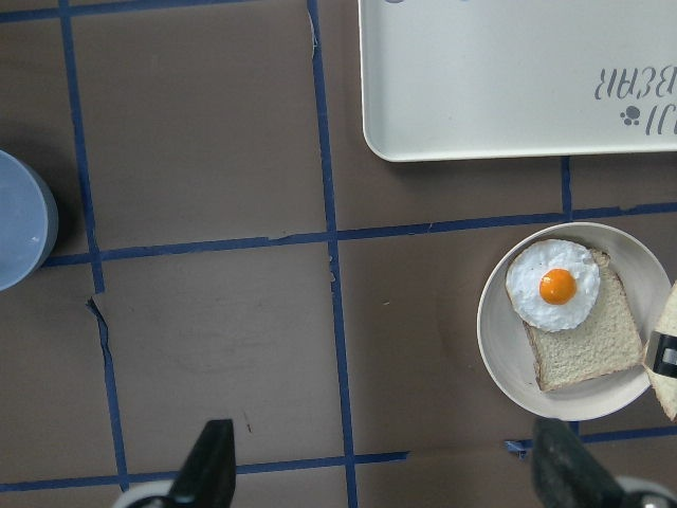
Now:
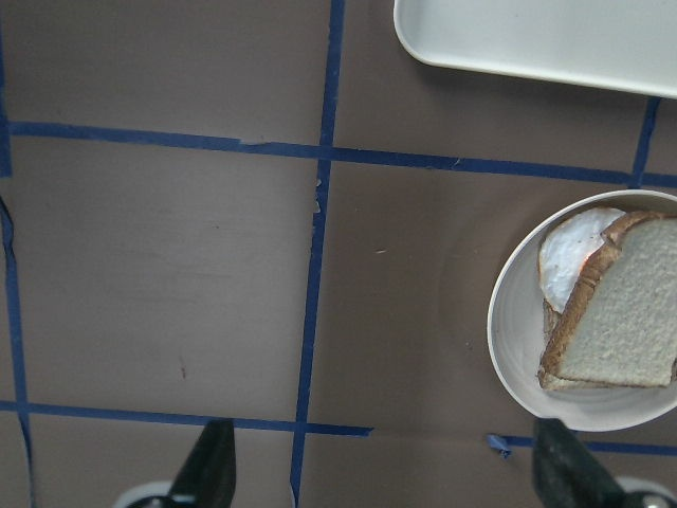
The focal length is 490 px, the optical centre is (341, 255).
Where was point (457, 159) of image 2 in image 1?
[430, 224]
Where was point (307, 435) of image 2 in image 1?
[356, 466]
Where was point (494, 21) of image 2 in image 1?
[435, 125]
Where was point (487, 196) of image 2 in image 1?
[458, 247]
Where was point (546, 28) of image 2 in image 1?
[473, 123]
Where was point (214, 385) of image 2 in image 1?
[273, 434]
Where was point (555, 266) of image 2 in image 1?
[520, 291]
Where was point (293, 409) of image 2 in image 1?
[340, 444]
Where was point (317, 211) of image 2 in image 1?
[333, 280]
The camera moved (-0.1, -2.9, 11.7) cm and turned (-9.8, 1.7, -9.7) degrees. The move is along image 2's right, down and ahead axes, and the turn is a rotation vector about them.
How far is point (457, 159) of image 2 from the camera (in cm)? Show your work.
Match in image 1: (430, 224)
Lens distortion: small
Corrected for the turn = (430, 224) rotated by (9.8, -1.7, 9.7) degrees = (428, 154)
Shift in x = 428 − 457 = -29 px
Pixels from centre = 428 − 341 = 87 px
Depth = (focal length × move right − pixels from centre × move ahead) ÷ shift = (490 × (-0.1) − 87 × 11.7) ÷ (-29) = (-49 − 1017.9) ÷ (-29) = -1066.9 ÷ (-29) = 36.8 cm
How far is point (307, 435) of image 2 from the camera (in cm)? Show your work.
Match in image 1: (356, 466)
Lens distortion: small
Corrected for the turn = (356, 466) rotated by (9.8, -1.7, 9.7) degrees = (314, 371)
Shift in y = 371 − 435 = -64 px
Pixels from centre = 371 − 255 = 116 px
Depth = (focal length × move down − pixels from centre × move ahead) ÷ shift = (490 × (-2.9) − 116 × 11.7) ÷ (-64) = (-1421 − 1357.2) ÷ (-64) = -2778.2 ÷ (-64) = 43.4 cm
